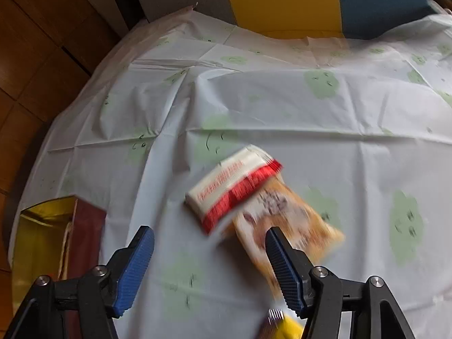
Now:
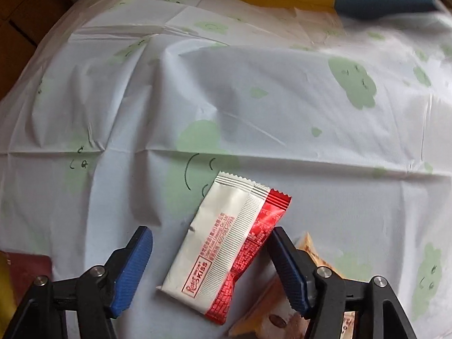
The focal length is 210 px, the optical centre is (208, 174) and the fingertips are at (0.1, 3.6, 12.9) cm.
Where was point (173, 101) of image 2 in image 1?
[202, 105]
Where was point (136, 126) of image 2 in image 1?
[179, 121]
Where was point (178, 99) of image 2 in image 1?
[205, 104]
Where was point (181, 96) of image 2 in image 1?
[207, 102]
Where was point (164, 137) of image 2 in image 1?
[196, 123]
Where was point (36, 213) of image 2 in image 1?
[99, 182]
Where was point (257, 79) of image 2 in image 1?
[254, 90]
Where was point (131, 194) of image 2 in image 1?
[173, 158]
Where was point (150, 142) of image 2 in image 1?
[187, 127]
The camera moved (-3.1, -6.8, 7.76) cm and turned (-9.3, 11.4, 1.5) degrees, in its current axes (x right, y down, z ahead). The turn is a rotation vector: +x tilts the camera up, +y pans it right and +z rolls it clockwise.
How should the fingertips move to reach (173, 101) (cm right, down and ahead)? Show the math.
Same point in image 1: (202, 105)
Lens distortion: small
Without the rotation = (202, 105) rotated by (9.3, -11.4, -1.5) degrees = (155, 63)
Disparity in y = 63 - 101 = -38 px
Pixels from centre = 63 - 174 = -111 px
Depth = (focal length * move down - pixels from centre * move ahead) / disparity = (210 * (-6.8) - (-111) * 7.76) / (-38) = (-1428 - (-861.36)) / (-38) = -566.64 / (-38) = 14.9 cm
Right of the camera: about -2.6 cm
Down from the camera: about -5.5 cm
From the fingertips = (right, down, depth) - fingertips = (-2.6, -5.5, 14.9) - (0.1, 3.6, 12.9) = (-2.7, -9.1, 2.0) cm
Between the fingers? no
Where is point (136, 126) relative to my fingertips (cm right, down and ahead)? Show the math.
Same point in image 1: (179, 121)
Lens distortion: small
Without the rotation = (179, 121) rotated by (9.3, -11.4, -1.5) degrees = (129, 80)
Disparity in y = 80 - 126 = -46 px
Pixels from centre = 80 - 174 = -94 px
Depth = (focal length * move down - pixels from centre * move ahead) / disparity = (210 * (-6.8) - (-94) * 7.76) / (-46) = (-1428 - (-729.44)) / (-46) = -698.56 / (-46) = 15.2 cm
Right of the camera: about -5.6 cm
Down from the camera: about -3.7 cm
From the fingertips = (right, down, depth) - fingertips = (-5.6, -3.7, 15.2) - (0.1, 3.6, 12.9) = (-5.7, -7.3, 2.3) cm
Between the fingers? no
